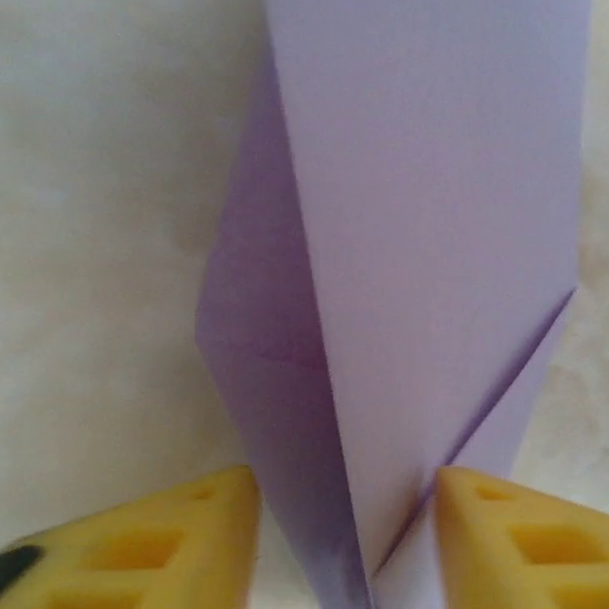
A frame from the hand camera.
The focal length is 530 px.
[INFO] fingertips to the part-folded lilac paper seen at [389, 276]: 0.9 cm to the right; 2.8 cm up; 3.3 cm forward
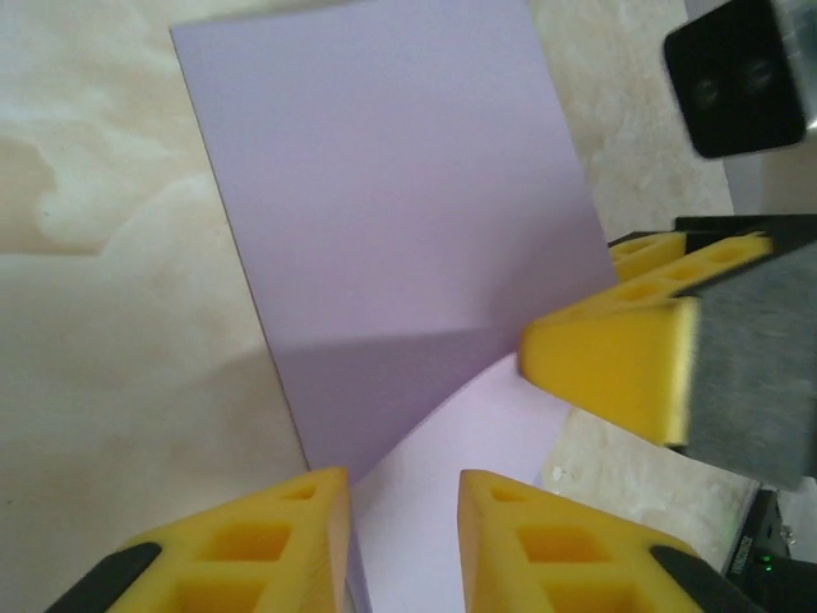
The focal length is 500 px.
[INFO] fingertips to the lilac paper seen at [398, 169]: 0.2 cm to the left; 4.7 cm up; 7.0 cm forward
